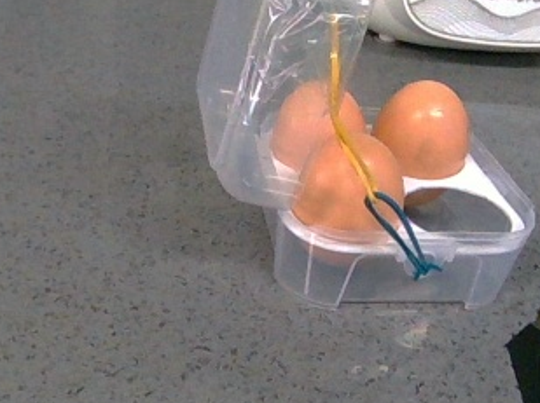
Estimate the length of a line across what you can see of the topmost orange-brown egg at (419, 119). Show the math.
True span: about 4.4 cm
Edges: (398, 91), (458, 172)
Apparent span = sqrt((458 - 398)^2 + (172 - 91)^2) = 101 px
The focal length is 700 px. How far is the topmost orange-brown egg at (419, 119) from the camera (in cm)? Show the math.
Depth = focal length * true span / apparent span = 700 * 4.4 / 101 = 30.5 cm
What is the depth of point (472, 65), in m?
0.496
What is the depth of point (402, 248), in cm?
24.7
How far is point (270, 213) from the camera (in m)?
0.286
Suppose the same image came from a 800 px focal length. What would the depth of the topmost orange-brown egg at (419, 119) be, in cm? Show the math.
Depth = focal length * true span / apparent span = 800 * 4.4 / 101 = 34.9 cm
